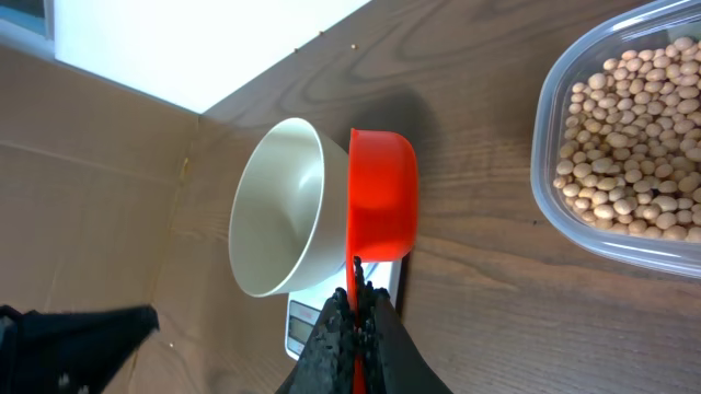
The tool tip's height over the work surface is 186 millimeters.
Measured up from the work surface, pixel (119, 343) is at 194 millimeters.
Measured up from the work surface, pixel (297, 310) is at 20 millimeters.
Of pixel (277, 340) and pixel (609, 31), pixel (277, 340) is lower.
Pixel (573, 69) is 70 millimeters above the work surface.
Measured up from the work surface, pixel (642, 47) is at 59 millimeters.
